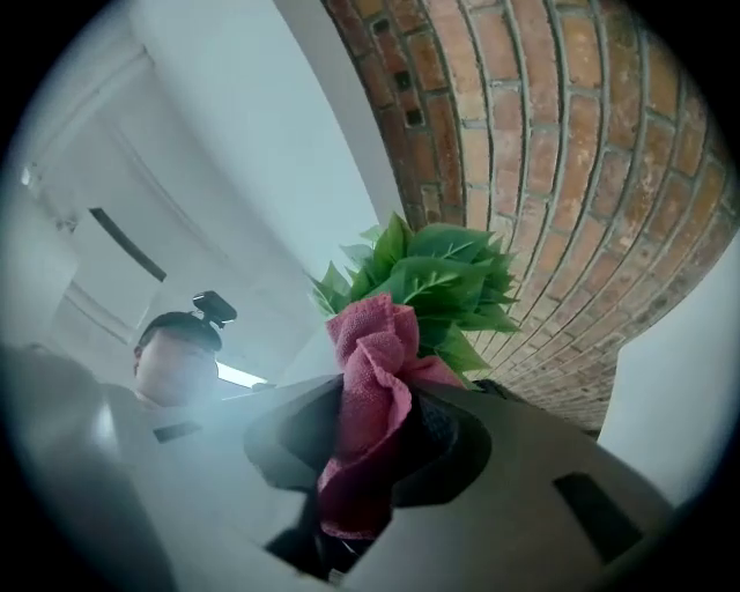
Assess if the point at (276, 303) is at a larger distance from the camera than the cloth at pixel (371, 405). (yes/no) yes
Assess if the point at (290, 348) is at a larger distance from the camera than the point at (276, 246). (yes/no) yes
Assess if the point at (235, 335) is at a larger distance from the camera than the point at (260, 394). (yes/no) yes
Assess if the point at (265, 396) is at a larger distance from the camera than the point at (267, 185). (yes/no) no
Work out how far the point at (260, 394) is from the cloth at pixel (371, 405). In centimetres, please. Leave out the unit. 5
